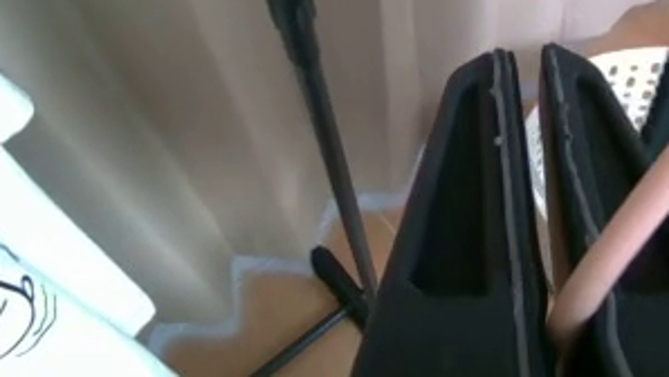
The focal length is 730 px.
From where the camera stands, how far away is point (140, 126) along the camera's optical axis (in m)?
0.937

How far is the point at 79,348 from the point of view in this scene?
72.0 centimetres

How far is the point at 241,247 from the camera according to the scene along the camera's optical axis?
1.264m

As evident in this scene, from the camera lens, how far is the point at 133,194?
0.921 meters

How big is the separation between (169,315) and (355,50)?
1.550 feet

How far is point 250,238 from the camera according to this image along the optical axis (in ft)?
4.042

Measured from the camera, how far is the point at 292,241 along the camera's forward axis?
1227 mm

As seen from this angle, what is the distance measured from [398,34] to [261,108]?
0.765ft

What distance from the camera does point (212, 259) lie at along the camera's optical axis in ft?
3.873

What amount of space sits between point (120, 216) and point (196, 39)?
0.236m

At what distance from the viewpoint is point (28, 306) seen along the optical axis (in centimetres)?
63.7

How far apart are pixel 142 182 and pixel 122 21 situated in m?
0.217

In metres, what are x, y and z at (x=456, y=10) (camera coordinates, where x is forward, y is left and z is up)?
(1.098, -0.187, 0.273)

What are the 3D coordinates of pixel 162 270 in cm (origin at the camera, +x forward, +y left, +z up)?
(104.0, 21.7, -10.4)

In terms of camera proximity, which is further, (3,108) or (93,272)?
(93,272)

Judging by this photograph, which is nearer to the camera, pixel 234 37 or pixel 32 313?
pixel 32 313

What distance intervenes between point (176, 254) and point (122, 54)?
30.3 cm

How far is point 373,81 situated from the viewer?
3.612 ft

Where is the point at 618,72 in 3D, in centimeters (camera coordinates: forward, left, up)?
(111.2, -45.2, 18.3)

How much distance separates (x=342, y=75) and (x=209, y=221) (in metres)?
0.304
